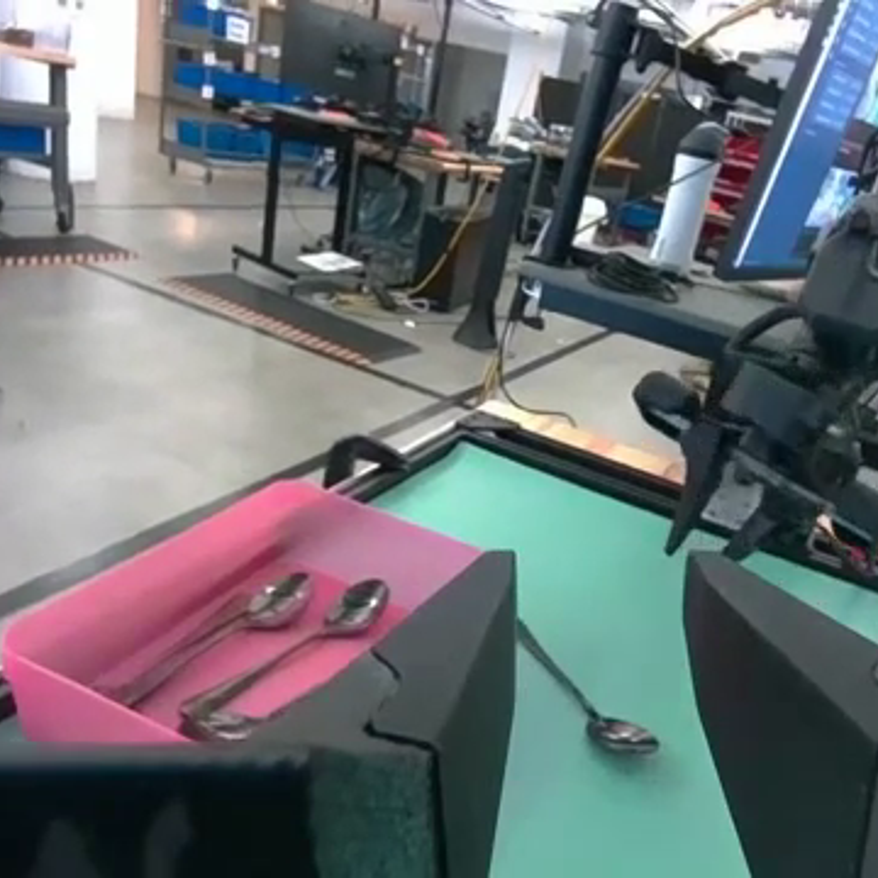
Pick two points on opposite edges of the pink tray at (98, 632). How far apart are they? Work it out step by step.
Physical span ~ 27.1 cm
Edges: (23, 728), (412, 525)
Span in the image = sqrt((412 - 23)**2 + (728 - 525)**2) = 439 px
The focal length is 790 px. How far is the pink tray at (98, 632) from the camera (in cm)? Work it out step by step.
Distance from the camera = focal length * physical span / span in the image = 790 * 27.1 / 439 = 48.8 cm
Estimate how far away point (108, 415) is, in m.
2.791
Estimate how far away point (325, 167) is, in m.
5.704
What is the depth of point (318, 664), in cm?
52.6
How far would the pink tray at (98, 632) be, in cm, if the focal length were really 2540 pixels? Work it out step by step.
Distance from the camera = focal length * physical span / span in the image = 2540 * 27.1 / 439 = 156.8 cm
